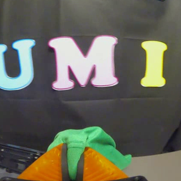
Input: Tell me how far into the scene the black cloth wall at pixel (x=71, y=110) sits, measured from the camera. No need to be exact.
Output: About 79 centimetres.
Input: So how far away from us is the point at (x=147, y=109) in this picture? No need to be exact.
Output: About 82 centimetres.
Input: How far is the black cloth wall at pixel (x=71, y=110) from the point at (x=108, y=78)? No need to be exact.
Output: About 29 centimetres.
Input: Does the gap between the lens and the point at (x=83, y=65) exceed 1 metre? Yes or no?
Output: No.
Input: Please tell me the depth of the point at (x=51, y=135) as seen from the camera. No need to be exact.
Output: About 83 centimetres.
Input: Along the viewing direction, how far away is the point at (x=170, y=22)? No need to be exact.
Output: About 65 centimetres.
